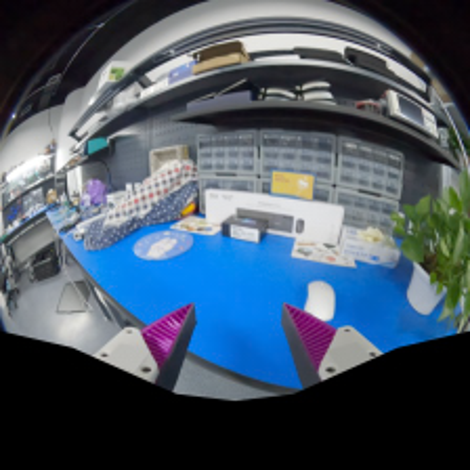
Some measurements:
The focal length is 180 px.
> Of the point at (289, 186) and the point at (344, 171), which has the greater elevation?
The point at (344, 171)
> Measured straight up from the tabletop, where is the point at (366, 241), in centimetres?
6.7 cm
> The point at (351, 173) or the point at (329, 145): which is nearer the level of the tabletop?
The point at (351, 173)
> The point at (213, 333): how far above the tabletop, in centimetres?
0.0 cm
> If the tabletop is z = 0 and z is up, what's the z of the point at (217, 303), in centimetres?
0.0 cm
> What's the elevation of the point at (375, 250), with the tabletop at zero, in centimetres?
4.8 cm
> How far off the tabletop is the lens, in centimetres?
27.8 cm
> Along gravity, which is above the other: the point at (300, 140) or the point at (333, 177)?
The point at (300, 140)
